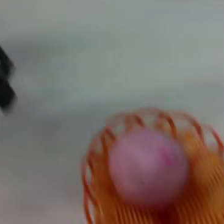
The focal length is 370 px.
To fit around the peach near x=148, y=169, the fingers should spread 0.06 metres.
